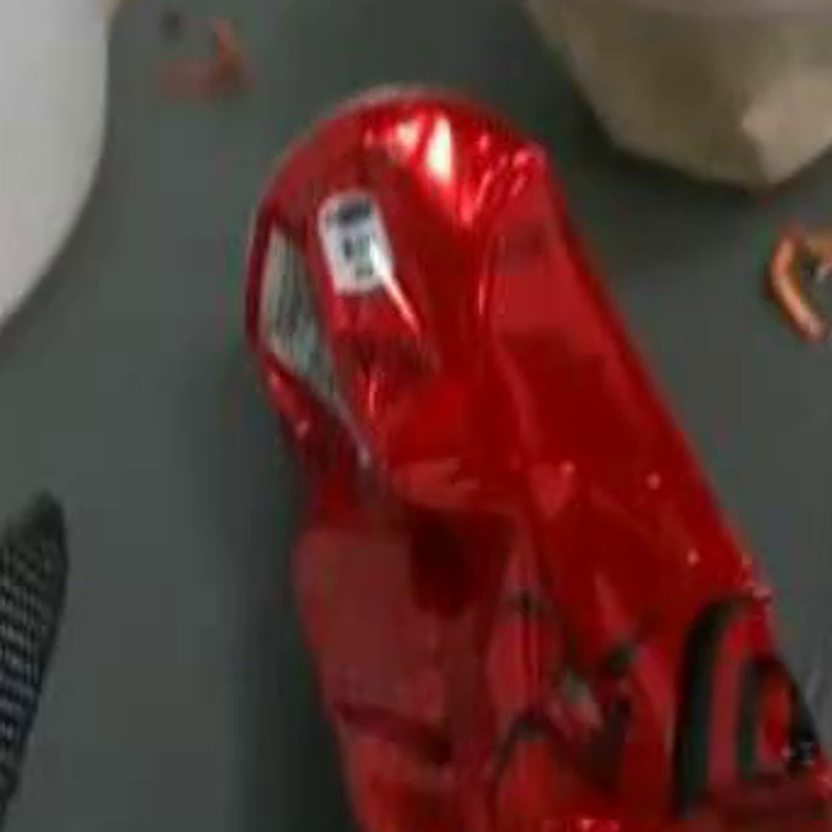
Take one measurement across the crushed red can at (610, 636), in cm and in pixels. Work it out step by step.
Real size ≈ 6.3 cm
Edges: (323, 702), (767, 601)
Size in pixels = √((767 − 323)² + (702 − 601)²) = 455 px
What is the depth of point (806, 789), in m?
0.148
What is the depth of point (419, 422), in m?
0.178
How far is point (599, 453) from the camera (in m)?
0.172
